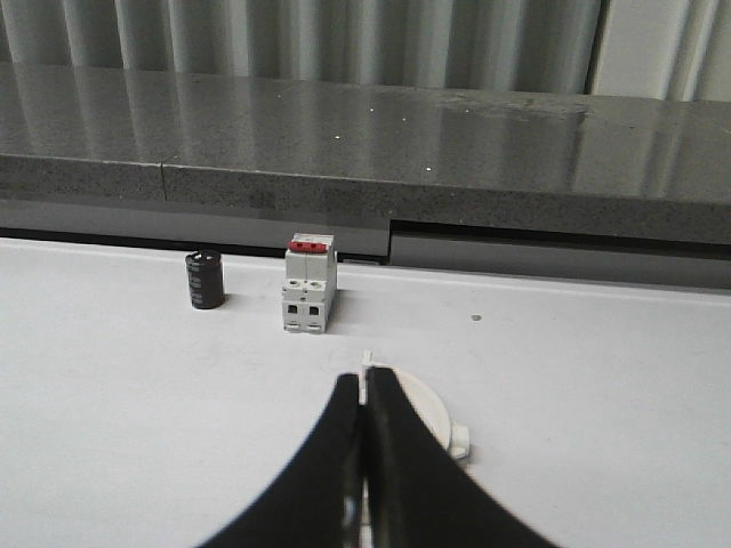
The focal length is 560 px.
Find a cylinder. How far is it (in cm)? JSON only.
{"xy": [203, 263], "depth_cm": 49.2}
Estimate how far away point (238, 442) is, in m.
0.366
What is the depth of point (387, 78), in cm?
113.5
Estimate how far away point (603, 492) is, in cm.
33.9
